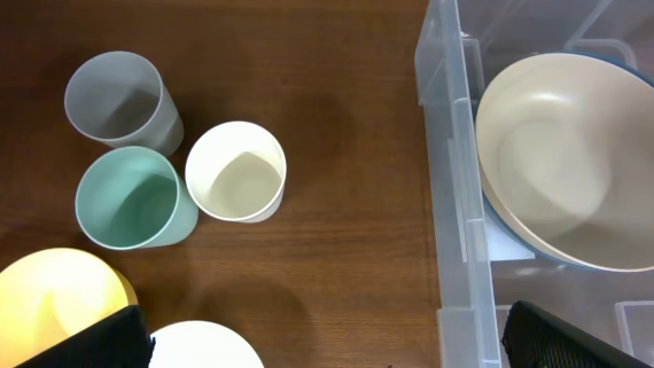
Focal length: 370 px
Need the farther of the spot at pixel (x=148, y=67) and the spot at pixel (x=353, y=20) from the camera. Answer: Probably the spot at pixel (x=353, y=20).
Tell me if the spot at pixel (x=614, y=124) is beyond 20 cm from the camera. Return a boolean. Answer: True
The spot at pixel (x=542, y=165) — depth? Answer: Maybe 35.9 cm.
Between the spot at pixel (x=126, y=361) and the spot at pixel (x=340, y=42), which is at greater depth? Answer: The spot at pixel (x=340, y=42) lies farther out.
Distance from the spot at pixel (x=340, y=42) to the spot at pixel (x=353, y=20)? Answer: Straight line: 3.4 cm.
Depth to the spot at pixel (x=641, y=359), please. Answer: 33.3 cm, roughly.
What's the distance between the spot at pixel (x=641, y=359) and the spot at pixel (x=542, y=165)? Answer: The distance is about 20.0 cm.
